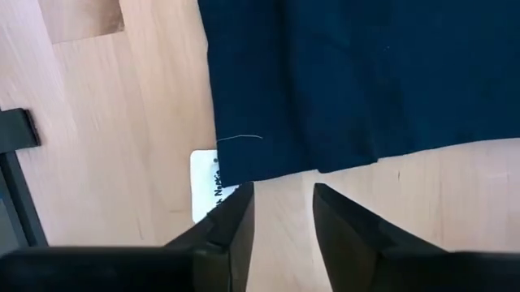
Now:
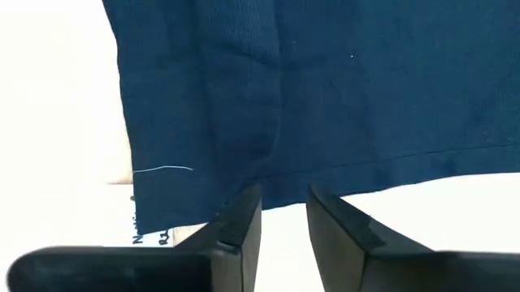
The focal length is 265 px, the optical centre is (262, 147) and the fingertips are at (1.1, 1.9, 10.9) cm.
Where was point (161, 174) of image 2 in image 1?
[237, 142]
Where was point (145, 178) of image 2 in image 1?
[226, 144]
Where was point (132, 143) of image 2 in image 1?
[216, 115]
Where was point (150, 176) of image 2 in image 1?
[229, 143]
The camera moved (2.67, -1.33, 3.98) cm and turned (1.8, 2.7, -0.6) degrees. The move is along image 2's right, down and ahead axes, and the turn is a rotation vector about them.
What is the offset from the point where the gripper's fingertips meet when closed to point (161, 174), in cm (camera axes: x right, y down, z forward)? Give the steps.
Same point in image 1: (237, 142)
Lens distortion: small
Without the rotation = (237, 142) rotated by (-1.8, -2.7, 0.6) degrees = (224, 150)
Shift in x = 224 − 161 = 63 px
Pixels from centre = 224 − 262 = -38 px
Depth = (focal length × move right − pixels from centre × move ahead) ÷ shift = (265 × 2.67 − (-38) × 3.98) ÷ 63 = (707.55 − (-151.24)) ÷ 63 = 858.79 ÷ 63 = 13.6 cm
Right of the camera = (x − centre x) × depth ÷ focal length = (161 − 262) × 13.6 ÷ 265 = -5.2 cm
Down from the camera = (y − centre y) × depth ÷ focal length = (174 − 147) × 13.6 ÷ 265 = 1.4 cm
From the fingertips = (right, down, depth) − fingertips = (-5.2, 1.4, 13.6) − (1.1, 1.9, 10.9) = (-6.3, -0.5, 2.7) cm
Between the fingers? no
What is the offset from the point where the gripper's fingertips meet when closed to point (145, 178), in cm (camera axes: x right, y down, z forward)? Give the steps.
Same point in image 1: (226, 144)
Lens distortion: small
Without the rotation = (226, 144) rotated by (-1.8, -2.7, 0.6) degrees = (213, 152)
Shift in x = 213 − 145 = 68 px
Pixels from centre = 213 − 262 = -49 px
Depth = (focal length × move right − pixels from centre × move ahead) ÷ shift = (265 × 2.67 − (-49) × 3.98) ÷ 68 = (707.55 − (-195.02)) ÷ 68 = 902.57 ÷ 68 = 13.3 cm
Right of the camera = (x − centre x) × depth ÷ focal length = (145 − 262) × 13.3 ÷ 265 = -5.9 cm
Down from the camera = (y − centre y) × depth ÷ focal length = (178 − 147) × 13.3 ÷ 265 = 1.6 cm
From the fingertips = (right, down, depth) − fingertips = (-5.9, 1.6, 13.3) − (1.1, 1.9, 10.9) = (-7.0, -0.3, 2.4) cm
Between the fingers? no
